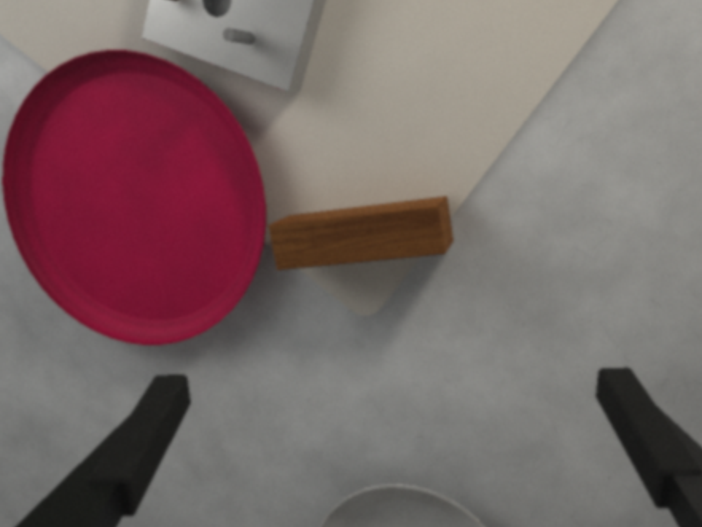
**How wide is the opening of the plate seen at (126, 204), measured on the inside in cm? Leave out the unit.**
22.6

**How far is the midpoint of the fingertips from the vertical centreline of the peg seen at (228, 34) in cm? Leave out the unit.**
19.6

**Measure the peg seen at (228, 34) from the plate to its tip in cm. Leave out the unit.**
2.9

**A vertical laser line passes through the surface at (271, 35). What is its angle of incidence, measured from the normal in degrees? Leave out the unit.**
0

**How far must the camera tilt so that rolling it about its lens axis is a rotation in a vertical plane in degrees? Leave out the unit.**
67

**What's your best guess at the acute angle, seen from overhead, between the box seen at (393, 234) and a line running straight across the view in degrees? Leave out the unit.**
10

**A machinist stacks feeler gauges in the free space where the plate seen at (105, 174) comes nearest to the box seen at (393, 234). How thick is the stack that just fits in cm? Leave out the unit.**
1.2

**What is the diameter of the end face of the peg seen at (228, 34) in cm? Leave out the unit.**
0.8

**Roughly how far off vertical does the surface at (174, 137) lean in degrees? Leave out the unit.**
90

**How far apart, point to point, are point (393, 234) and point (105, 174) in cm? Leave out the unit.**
24.5

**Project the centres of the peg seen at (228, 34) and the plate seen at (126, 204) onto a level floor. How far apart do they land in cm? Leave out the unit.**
16.1

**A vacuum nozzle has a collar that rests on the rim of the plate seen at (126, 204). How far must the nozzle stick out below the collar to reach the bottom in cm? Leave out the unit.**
1.4

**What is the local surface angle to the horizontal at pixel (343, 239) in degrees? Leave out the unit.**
0

